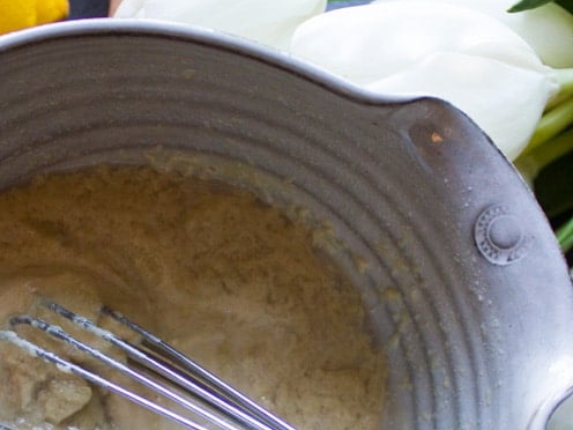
<question>In this photo, does the white tulip flower at (436, 60) lie less than 25 centimeters from the point the shot was taken from? (Y/N)</question>
<answer>N.</answer>
<question>How far into the scene is the surface at (135, 94), counting from the camera? A rough figure will do.</question>
<answer>46 centimeters.</answer>
<question>Okay, the surface at (527, 373) versus the surface at (146, 182): which one's closer to the camera?</question>
<answer>The surface at (527, 373).</answer>
<question>Length of the straight line joining the white tulip flower at (436, 60) and the surface at (560, 57)? A rough figure will do.</question>
<answer>5 centimeters.</answer>
